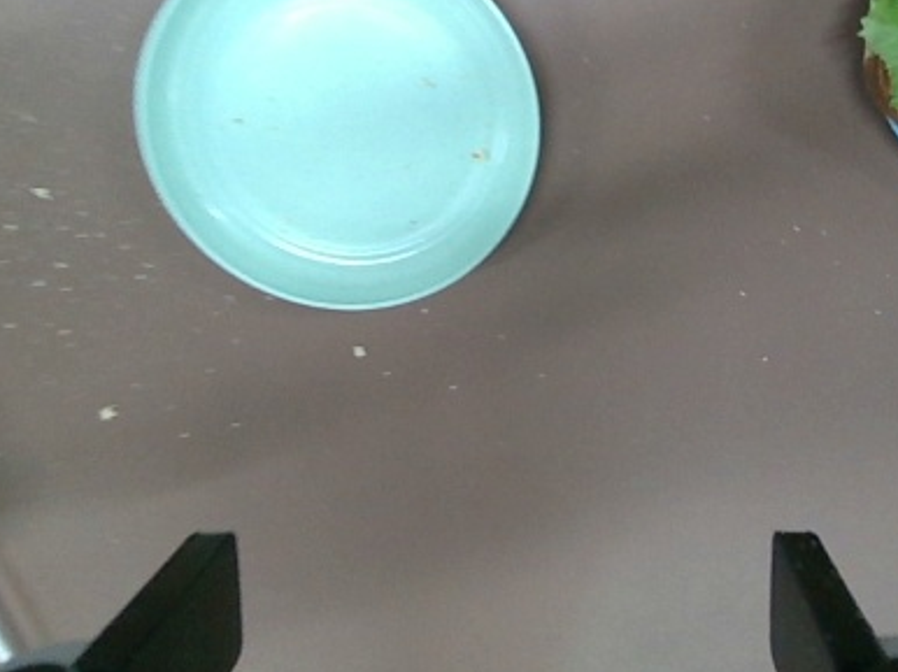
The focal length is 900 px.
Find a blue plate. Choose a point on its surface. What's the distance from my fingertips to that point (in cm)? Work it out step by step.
Where the fingertips would meet: at (509, 550), depth ≈ 16.4 cm
Blue plate: at (338, 94), depth ≈ 46.3 cm
Forward = object depth - fingertip depth = 46.3 - 16.4 = 29.9 cm
Right of the fingertips ≈ -10.6 cm
Down from the fingertips ≈ -12.2 cm
Straight-line distance = sqrt(forward^2 + right^2 + down^2) = sqrt(29.9^2 + (-10.6)^2 + (-12.2)^2) = 34.0 cm
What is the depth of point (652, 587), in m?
0.58
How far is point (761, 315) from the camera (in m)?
0.52
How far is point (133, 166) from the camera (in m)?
0.47
